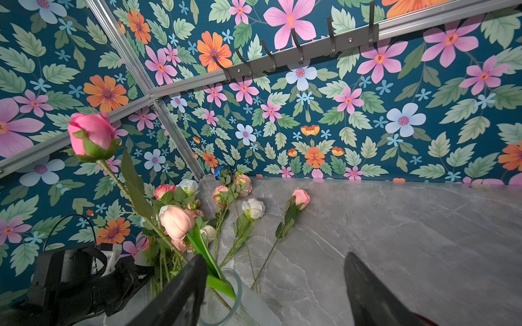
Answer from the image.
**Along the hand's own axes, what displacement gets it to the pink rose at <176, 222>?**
The gripper should go 12.1 cm left, 8.6 cm down and 11.4 cm forward.

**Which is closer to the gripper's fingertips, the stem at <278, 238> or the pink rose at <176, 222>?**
The pink rose, it's closer.

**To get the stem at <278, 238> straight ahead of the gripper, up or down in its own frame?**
In the gripper's frame, pointing straight at the stem at <278, 238> requires the gripper to move down.

